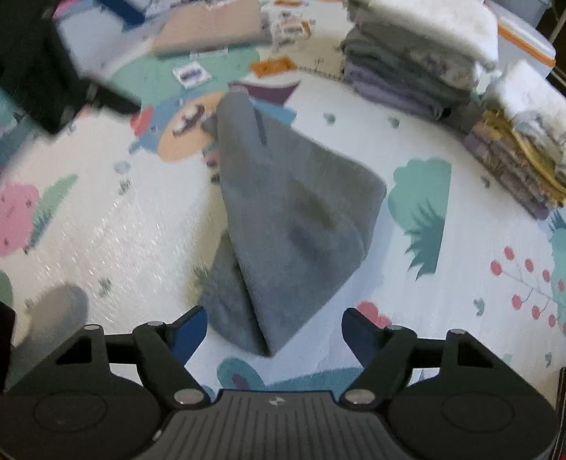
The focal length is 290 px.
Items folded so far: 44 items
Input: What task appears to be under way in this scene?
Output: Folding and stacking cloth items
Input: I need to know which of the grey cloth near (299, 222) and point (500, 187) is farther from the camera.
Output: point (500, 187)
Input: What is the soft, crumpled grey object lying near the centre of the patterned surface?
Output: A piece of grey fabric
Input: I want to know how far point (68, 182) is from the camera.
Output: approximately 38.9 cm
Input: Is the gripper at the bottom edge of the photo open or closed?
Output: Open
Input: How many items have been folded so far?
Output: So far, 44 items have been folded.
